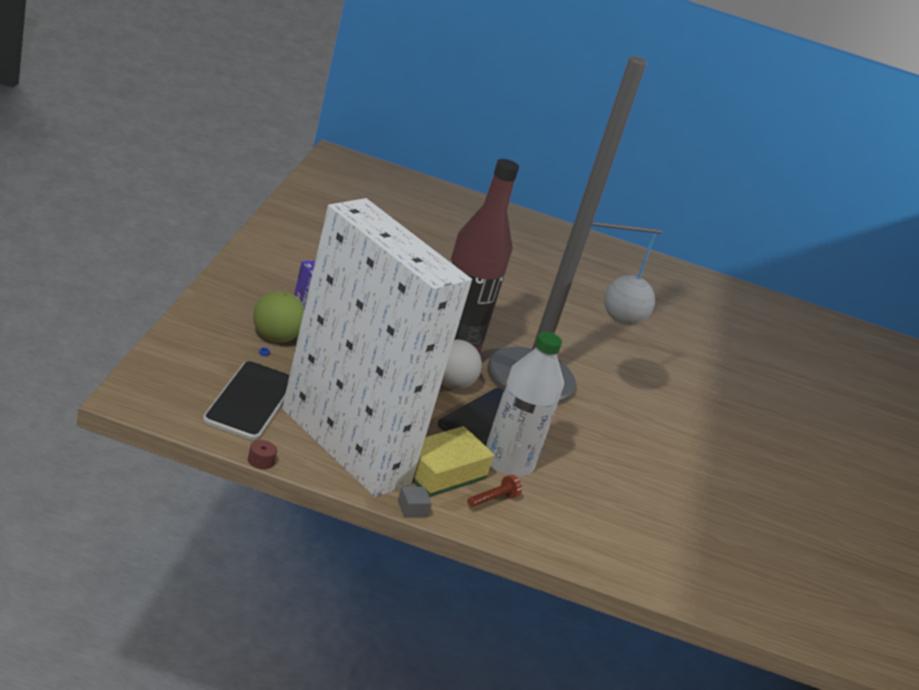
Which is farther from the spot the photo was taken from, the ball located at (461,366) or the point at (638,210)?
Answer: point at (638,210)
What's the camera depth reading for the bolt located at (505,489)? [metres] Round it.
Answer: 1.7
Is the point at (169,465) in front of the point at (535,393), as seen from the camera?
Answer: No.
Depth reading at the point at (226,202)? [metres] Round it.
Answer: 3.6
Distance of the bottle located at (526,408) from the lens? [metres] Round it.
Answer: 1.7
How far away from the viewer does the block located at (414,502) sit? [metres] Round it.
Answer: 1.6
